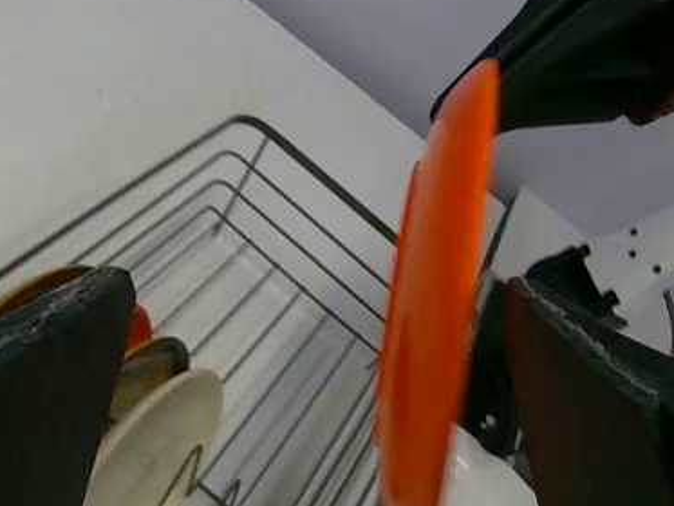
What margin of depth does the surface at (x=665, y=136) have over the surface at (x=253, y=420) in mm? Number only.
265

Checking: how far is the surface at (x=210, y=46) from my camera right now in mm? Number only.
768

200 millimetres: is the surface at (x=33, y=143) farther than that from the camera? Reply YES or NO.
YES

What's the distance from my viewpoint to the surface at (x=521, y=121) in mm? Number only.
252

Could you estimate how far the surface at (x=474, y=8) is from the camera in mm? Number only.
795

